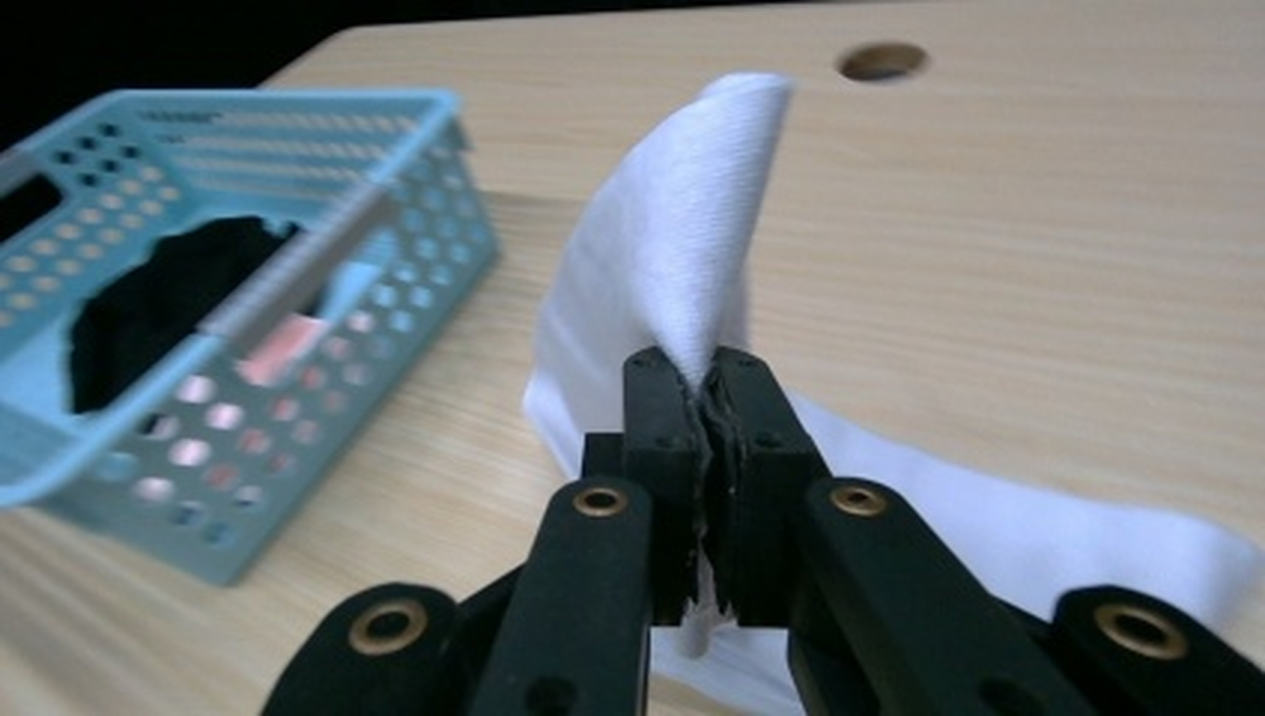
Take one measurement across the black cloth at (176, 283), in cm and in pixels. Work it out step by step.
True size ≈ 12.4 cm
Edges: (70, 375), (254, 218)
Apparent size = √((254 - 70)² + (375 - 218)²) = 242 px
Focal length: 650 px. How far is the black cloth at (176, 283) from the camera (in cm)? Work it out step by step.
Depth = focal length × true size / apparent size = 650 × 12.4 / 242 = 33.3 cm
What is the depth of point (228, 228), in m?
0.378
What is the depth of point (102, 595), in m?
0.246
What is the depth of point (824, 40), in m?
0.407
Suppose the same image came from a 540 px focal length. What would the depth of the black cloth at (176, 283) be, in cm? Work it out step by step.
Depth = focal length × true size / apparent size = 540 × 12.4 / 242 = 27.7 cm
